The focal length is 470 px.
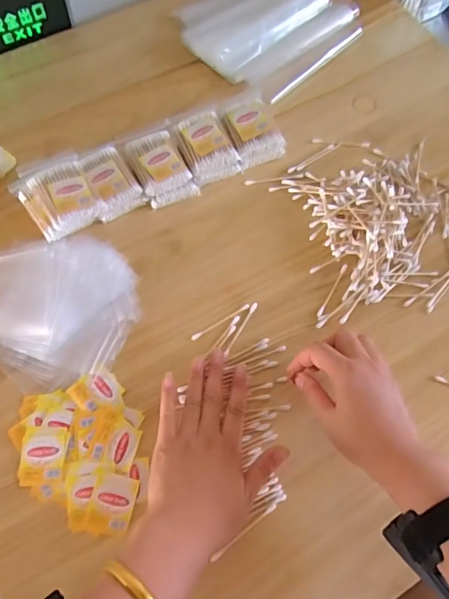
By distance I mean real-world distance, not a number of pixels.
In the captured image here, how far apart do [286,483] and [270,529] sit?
0.04m

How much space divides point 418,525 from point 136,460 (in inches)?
9.71

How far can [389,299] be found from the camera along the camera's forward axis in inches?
19.99

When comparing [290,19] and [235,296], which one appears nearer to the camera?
[235,296]

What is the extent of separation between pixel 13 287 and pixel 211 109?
0.995 ft

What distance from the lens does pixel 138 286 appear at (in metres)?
0.50

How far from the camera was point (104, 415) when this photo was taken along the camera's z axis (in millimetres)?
454

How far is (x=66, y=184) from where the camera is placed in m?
0.50

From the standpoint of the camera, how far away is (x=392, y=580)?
15.94 inches

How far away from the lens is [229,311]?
502 mm

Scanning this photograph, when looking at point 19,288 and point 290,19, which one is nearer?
point 19,288

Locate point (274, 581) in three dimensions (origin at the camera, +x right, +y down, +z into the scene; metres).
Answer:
(0.044, 0.245, 0.408)

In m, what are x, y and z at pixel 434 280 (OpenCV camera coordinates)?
(0.232, -0.021, 0.518)

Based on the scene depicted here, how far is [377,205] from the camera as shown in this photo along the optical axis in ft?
1.74

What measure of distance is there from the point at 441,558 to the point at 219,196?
0.41m

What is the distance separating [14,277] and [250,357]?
10.32 inches

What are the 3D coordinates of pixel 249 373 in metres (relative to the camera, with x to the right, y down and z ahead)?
(0.025, 0.074, 0.472)

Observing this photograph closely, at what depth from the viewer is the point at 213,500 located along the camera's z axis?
14.65 inches

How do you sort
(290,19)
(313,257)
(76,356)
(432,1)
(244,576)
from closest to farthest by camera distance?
1. (244,576)
2. (76,356)
3. (313,257)
4. (290,19)
5. (432,1)

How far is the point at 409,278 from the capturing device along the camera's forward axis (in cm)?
51.8

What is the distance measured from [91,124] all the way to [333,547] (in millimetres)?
549

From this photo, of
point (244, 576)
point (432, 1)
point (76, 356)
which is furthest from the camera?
point (432, 1)

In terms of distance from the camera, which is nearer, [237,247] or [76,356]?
[76,356]
